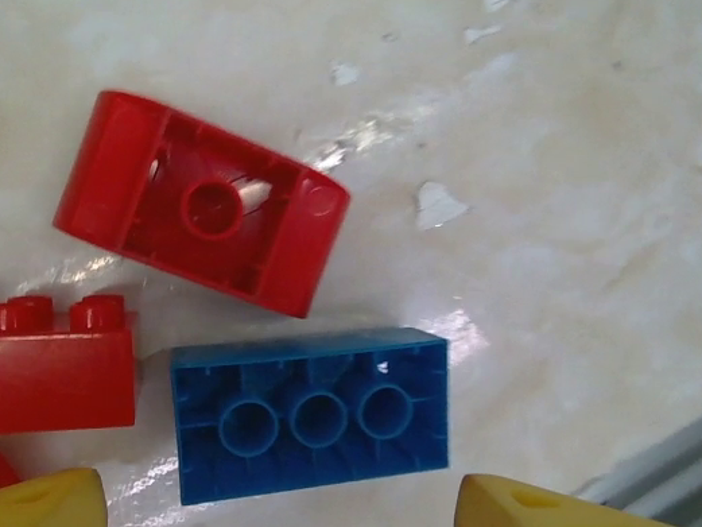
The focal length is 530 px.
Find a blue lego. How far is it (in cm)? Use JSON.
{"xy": [329, 409], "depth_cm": 12.3}
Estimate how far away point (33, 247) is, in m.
0.125
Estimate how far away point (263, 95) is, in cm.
13.1
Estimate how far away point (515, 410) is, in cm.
15.5
